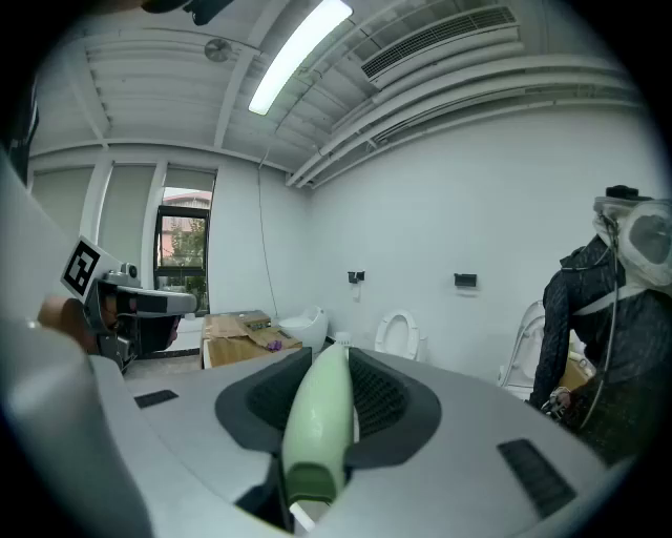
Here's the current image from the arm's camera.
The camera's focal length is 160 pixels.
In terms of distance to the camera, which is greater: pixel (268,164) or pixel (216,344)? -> Pixel (268,164)
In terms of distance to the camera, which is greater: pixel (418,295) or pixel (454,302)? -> Pixel (418,295)
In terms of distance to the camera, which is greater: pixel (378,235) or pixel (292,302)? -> Pixel (292,302)
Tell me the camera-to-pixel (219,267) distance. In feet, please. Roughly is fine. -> 6 ft
